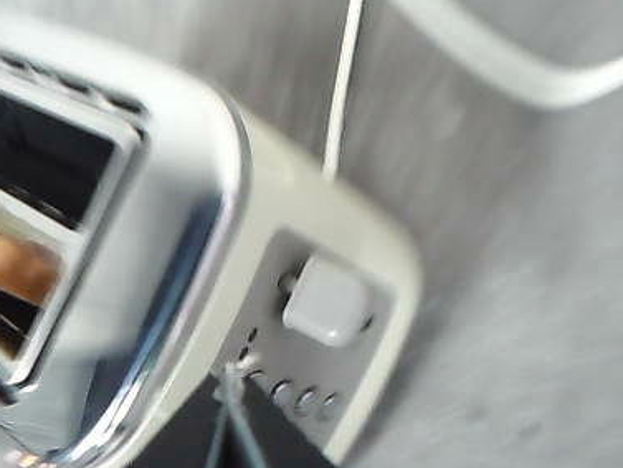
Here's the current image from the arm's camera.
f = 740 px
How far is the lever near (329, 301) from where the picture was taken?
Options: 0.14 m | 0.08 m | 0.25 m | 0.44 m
0.25 m
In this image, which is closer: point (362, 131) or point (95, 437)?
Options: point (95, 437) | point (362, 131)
point (95, 437)
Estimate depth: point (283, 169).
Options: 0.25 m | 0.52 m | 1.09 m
0.25 m
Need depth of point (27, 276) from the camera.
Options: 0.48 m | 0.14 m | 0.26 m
0.26 m
